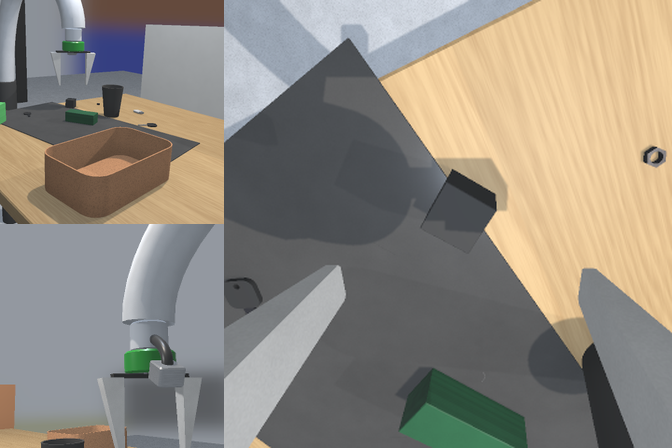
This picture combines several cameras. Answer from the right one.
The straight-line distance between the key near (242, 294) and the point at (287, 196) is 8.0 cm.
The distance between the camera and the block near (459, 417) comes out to 21.3 cm.
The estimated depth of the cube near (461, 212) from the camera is 15.4 cm.
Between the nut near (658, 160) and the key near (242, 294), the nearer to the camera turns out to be the nut.
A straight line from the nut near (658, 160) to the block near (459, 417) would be 20.5 cm long.
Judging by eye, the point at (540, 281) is 19.8 cm from the camera.
